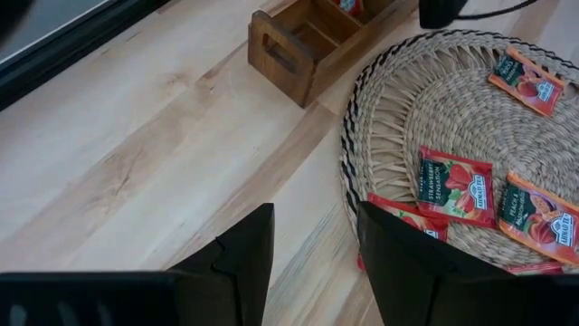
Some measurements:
In the wrist camera image, does the gripper need to move up or down to point straight at the wooden tray at x=282, y=56? Answer: Up
Lateral offset, tool tip to the wooden tray at x=282, y=56? Answer: Left: 18 millimeters
How far ahead of your fingertips is the wooden tray at x=282, y=56, counting only the way the gripper faces? Answer: 177 millimeters
